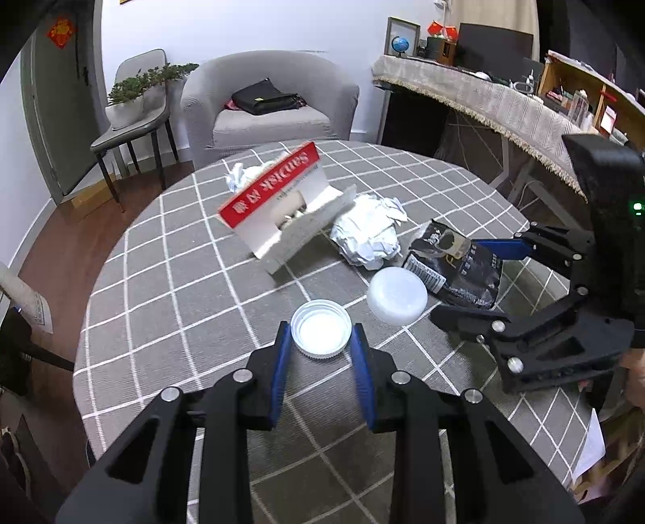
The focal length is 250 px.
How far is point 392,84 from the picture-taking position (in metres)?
1.112

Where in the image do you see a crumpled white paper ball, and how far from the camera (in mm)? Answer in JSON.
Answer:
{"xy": [369, 231], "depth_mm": 151}

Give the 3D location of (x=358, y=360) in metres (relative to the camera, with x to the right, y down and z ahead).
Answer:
(0.016, 0.040, 0.099)

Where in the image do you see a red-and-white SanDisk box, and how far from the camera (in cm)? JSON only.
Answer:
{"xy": [278, 201], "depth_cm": 15.6}

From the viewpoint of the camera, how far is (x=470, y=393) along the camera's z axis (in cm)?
6.3

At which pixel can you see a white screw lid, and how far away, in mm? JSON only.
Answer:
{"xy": [321, 334], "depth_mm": 126}

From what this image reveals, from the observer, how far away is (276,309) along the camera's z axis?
147 millimetres

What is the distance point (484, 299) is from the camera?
0.135m

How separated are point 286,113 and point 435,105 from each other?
962 millimetres

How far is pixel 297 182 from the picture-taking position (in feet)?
0.514

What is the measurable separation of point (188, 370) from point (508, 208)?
0.382 meters

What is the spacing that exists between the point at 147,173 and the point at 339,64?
141.8 cm

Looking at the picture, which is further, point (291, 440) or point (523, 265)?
point (523, 265)

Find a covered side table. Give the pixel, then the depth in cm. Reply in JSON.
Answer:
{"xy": [483, 100], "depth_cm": 61.3}

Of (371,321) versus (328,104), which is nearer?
(371,321)

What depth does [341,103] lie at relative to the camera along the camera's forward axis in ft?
2.714

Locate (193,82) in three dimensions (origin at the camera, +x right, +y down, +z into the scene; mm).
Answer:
(-499, -724, 675)

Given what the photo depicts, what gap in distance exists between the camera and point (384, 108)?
119.1cm

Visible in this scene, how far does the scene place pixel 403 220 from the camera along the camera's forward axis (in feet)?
0.511

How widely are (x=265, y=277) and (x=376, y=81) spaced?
1.650m

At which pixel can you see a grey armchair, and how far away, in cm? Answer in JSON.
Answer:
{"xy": [275, 127], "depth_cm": 84.7}

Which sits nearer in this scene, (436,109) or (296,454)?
(296,454)

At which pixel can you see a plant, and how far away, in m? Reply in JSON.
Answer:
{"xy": [133, 117], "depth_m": 0.796}
